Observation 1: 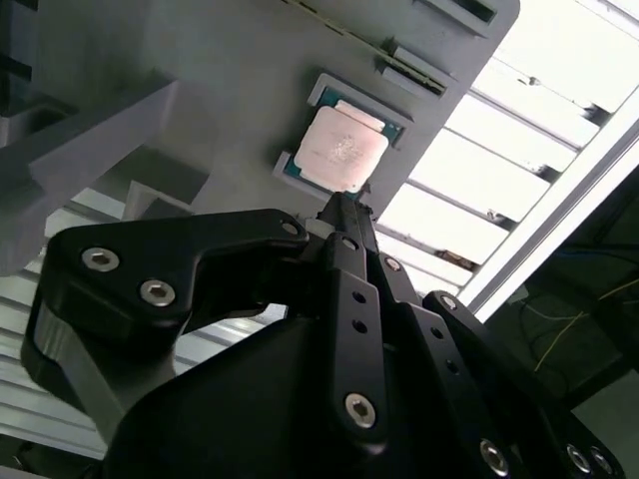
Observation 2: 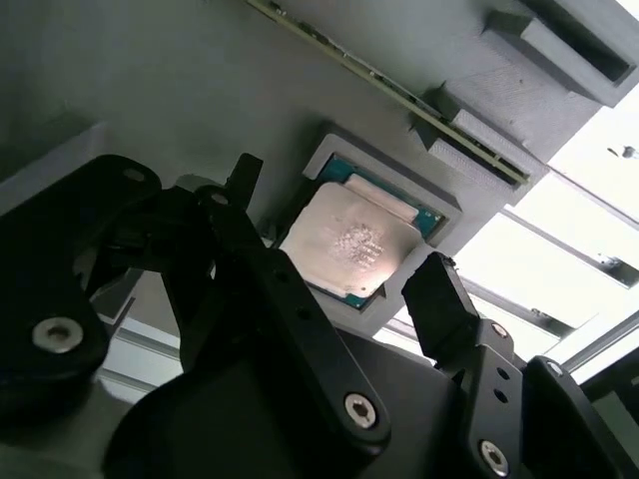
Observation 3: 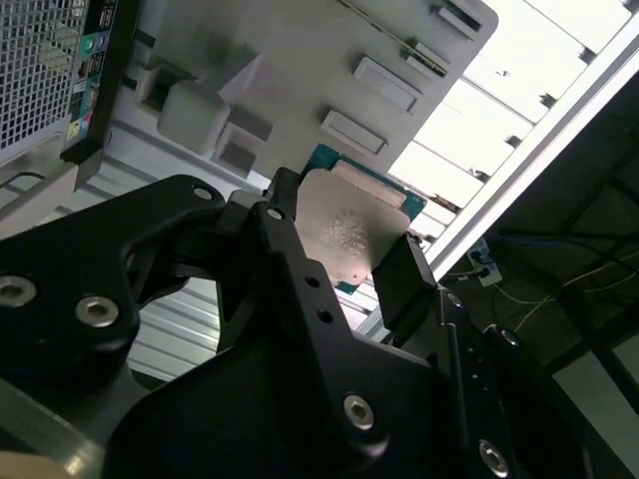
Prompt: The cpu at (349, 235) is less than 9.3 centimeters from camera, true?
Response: no

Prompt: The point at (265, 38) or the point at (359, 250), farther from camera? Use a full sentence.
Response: Of the point at (265, 38) and the point at (359, 250), the more remote from the camera is the point at (265, 38).

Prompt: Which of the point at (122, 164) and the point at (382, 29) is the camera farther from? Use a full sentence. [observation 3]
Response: Checking the point at (122, 164) against the point at (382, 29), the farther from the camera turns out to be the point at (122, 164).

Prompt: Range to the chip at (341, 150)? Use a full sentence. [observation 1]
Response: From where the picture was taken, the chip at (341, 150) is about 21.8 centimeters away.

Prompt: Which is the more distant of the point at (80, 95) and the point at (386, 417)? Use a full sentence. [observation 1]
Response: Between the point at (80, 95) and the point at (386, 417), the more distant from the lens is the point at (80, 95).

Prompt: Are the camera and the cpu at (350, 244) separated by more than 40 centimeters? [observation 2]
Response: no

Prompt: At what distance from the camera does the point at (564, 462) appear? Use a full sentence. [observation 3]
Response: The camera is separated from the point at (564, 462) by 8.2 centimeters.

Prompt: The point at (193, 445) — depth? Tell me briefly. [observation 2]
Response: The point at (193, 445) sits 5.4 centimeters from the camera.

